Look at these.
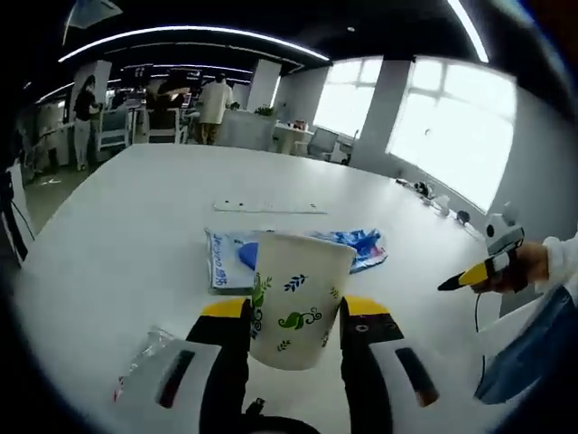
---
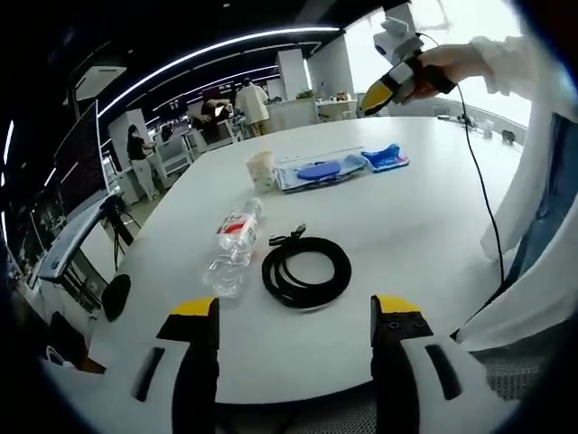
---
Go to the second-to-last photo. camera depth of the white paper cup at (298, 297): 0.086 metres
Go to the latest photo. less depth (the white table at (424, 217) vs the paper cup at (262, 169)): The white table
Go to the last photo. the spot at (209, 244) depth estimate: 0.314 metres
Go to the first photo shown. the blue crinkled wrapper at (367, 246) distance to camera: 0.377 metres
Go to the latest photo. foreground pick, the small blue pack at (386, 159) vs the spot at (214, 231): The spot at (214, 231)
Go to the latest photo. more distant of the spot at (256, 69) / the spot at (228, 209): The spot at (256, 69)
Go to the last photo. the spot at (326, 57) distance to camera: 4.116 metres
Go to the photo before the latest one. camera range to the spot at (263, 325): 0.090 metres
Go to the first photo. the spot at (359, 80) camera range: 2.888 metres
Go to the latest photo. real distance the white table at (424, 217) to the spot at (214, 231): 0.379 metres
